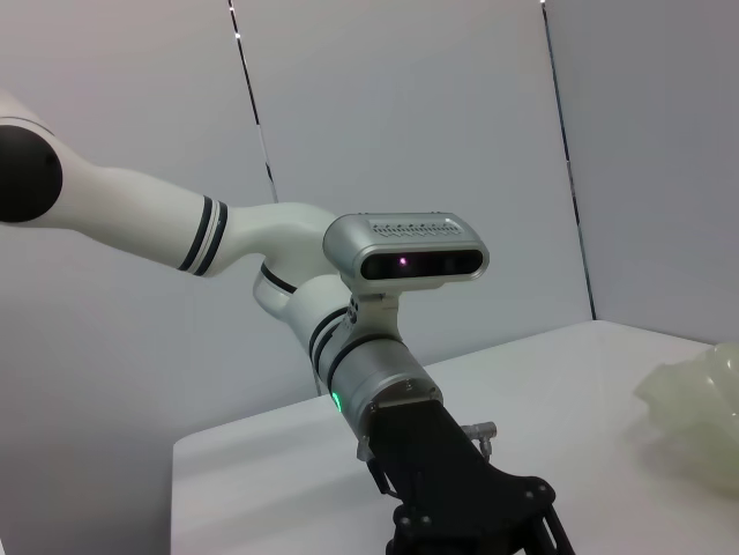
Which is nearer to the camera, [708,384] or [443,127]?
[708,384]

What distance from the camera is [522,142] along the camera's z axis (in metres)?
0.966

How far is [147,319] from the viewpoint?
0.864m

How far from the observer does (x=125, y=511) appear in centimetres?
87.0

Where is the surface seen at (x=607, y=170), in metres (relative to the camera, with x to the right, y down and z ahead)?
(0.297, -0.140, 0.905)

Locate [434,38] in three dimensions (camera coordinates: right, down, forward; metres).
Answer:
(0.076, -0.315, 0.923)

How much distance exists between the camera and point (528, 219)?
98.0cm

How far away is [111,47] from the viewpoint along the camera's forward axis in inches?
32.60

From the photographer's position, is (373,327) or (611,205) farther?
(611,205)

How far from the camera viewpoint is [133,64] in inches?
32.90

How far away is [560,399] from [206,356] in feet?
1.436

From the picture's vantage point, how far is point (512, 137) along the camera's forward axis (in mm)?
962

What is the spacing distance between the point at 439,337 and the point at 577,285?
0.715ft

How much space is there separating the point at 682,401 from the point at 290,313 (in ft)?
1.066

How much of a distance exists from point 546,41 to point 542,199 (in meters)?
0.214

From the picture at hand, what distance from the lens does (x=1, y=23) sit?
2.612ft

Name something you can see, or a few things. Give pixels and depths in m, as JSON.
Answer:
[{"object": "fruit plate", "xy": [699, 417], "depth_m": 0.560}]

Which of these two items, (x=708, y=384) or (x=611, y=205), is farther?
(x=611, y=205)
